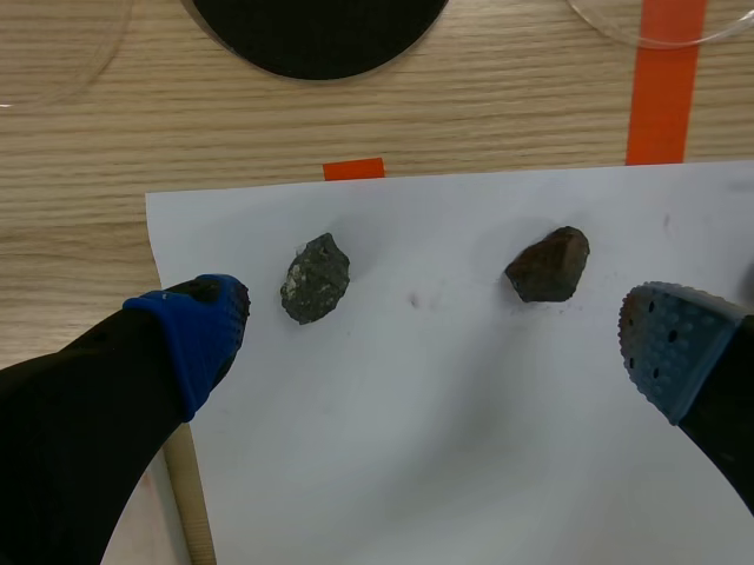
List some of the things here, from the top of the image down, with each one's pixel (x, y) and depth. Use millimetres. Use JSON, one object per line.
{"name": "black round disc", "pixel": [302, 39], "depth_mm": 136}
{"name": "clear glass dish", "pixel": [50, 50], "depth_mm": 139}
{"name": "orange tape strip", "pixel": [663, 80], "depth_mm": 148}
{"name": "orange tape strip", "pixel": [374, 167], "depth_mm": 153}
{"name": "gray rock", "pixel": [550, 270], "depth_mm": 152}
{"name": "gray rock", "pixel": [316, 280], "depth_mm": 147}
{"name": "white paper sheet", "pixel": [436, 417], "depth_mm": 184}

